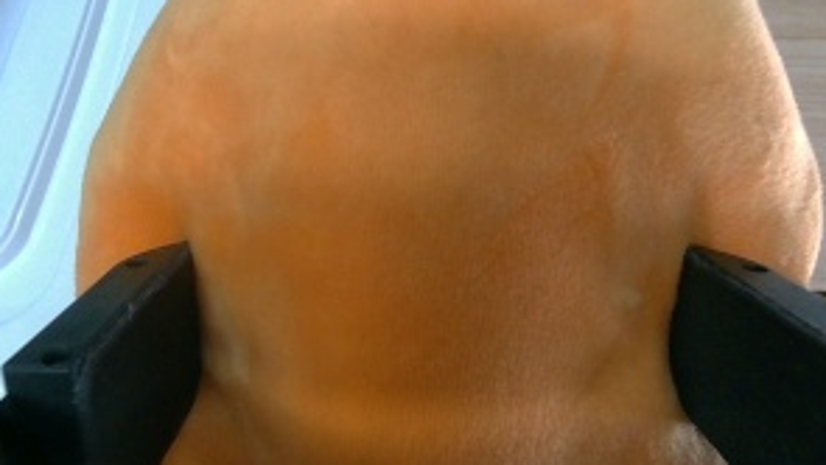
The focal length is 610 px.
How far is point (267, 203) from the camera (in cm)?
9.8
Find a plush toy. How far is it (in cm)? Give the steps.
Pixel: (452, 228)
Endpoints: (79, 254), (816, 254)
Apparent size = 816 - 79 = 737 px
True size ≈ 12.0 cm
Depth = focal length * true size / apparent size = 610 * 12.0 / 737 = 9.9 cm
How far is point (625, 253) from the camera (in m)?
0.094
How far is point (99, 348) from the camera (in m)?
0.069
